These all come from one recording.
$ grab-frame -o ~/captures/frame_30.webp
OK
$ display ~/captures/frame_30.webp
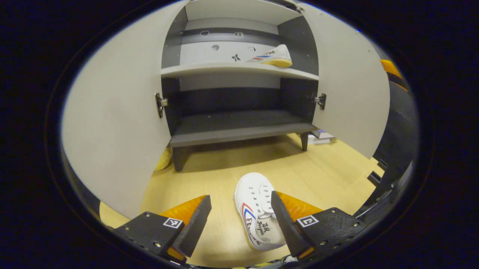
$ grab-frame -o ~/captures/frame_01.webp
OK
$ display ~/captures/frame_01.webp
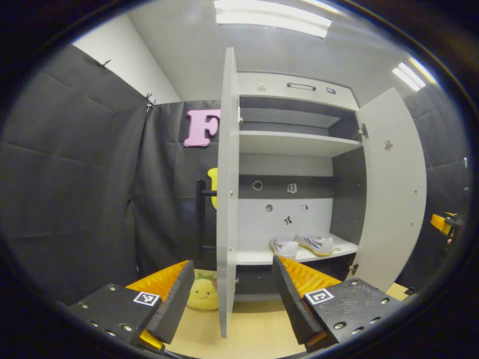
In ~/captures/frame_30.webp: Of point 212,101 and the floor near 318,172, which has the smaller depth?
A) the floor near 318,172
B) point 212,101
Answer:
A
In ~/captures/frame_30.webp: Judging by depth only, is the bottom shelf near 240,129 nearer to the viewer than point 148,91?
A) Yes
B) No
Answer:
B
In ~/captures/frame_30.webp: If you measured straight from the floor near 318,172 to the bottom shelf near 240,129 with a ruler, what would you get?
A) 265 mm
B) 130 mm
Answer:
A
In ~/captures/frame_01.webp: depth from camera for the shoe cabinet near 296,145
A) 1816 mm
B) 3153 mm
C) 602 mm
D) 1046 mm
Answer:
C
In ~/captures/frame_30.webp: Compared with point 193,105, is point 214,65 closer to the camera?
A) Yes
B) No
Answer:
A
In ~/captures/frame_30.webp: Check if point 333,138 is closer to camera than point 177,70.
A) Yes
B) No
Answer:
B
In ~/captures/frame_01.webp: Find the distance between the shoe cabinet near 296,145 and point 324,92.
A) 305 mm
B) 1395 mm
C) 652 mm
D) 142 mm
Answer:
A
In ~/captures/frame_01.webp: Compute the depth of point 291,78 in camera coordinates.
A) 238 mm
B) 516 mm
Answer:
B
